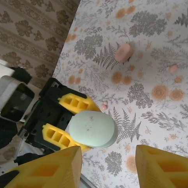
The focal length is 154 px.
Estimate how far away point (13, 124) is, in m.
0.21
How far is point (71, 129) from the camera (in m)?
0.19
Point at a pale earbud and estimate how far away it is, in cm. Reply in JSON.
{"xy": [104, 106], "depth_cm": 47.4}
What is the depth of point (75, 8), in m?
0.79
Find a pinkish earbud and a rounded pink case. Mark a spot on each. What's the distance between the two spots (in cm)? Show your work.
Pinkish earbud: at (173, 68), depth: about 37.0 cm
Rounded pink case: at (123, 52), depth: about 45.6 cm
Difference in the image plane: about 12.8 cm
Depth difference = 45.6 - 37.0 = 8.6 cm
Straight-line distance = sqrt(difference in the image plane^2 + depth difference^2) = sqrt(12.8^2 + 8.6^2) = 15.4 cm
